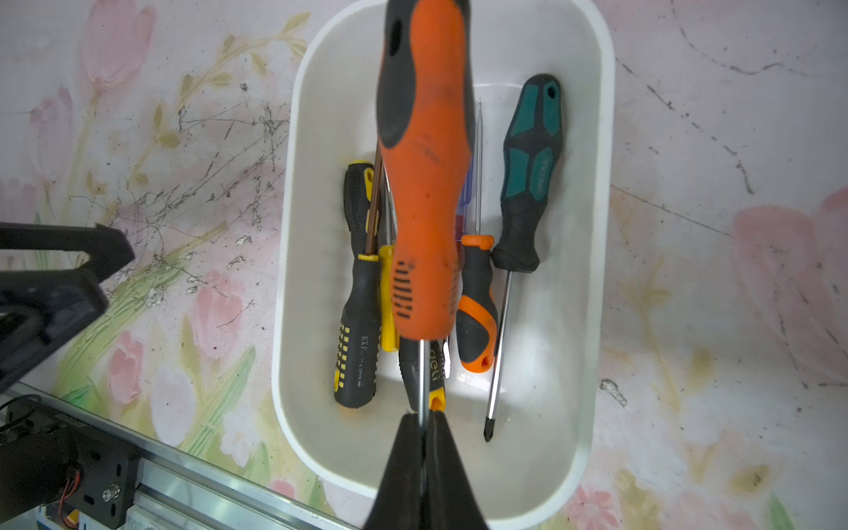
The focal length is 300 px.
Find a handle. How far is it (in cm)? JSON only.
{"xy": [425, 111], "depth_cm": 6.7}
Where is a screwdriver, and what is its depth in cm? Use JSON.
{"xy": [534, 133], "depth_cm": 16.6}
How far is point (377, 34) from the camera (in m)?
0.178
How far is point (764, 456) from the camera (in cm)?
16.2
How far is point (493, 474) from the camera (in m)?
0.162
